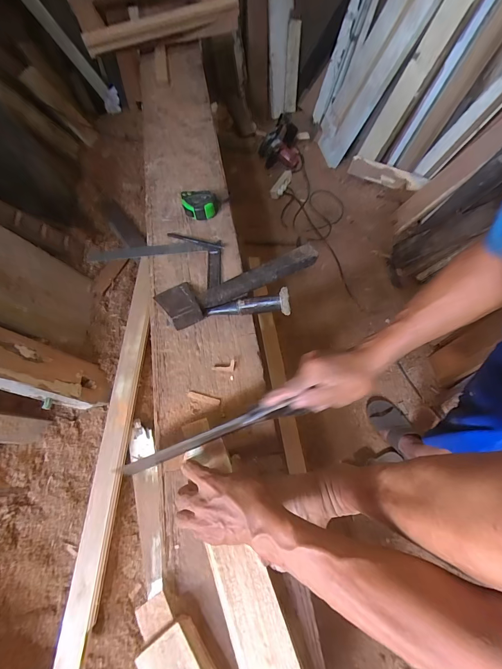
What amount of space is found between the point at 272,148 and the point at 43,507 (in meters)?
2.06

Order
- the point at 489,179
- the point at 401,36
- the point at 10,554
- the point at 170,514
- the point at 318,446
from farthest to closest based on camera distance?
1. the point at 401,36
2. the point at 489,179
3. the point at 318,446
4. the point at 10,554
5. the point at 170,514

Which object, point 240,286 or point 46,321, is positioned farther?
point 46,321

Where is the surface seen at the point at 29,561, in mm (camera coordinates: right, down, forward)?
(-581, 598, 825)

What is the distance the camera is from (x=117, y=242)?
125.9cm

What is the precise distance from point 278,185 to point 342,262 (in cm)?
65.1

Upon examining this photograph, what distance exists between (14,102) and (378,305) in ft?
5.68

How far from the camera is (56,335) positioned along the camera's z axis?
0.97m

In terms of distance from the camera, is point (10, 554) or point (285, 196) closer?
point (10, 554)

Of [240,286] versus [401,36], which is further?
[401,36]

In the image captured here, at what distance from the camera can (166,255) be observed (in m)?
0.68

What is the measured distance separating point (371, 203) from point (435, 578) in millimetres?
1937

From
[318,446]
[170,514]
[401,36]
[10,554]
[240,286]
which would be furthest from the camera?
[401,36]

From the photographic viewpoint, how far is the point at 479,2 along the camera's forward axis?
1.43m

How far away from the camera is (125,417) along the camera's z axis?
958 millimetres

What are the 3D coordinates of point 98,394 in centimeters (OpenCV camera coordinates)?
(-46.5, 18.4, 95.4)

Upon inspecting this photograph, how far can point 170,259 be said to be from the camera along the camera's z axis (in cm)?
67.9

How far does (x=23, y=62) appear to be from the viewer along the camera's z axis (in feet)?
4.92

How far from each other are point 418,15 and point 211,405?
2271 mm

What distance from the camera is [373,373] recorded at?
0.41m

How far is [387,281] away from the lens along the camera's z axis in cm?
150.6

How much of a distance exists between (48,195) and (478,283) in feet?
4.88

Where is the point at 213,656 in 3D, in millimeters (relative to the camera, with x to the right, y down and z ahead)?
(-47, 406, 396)
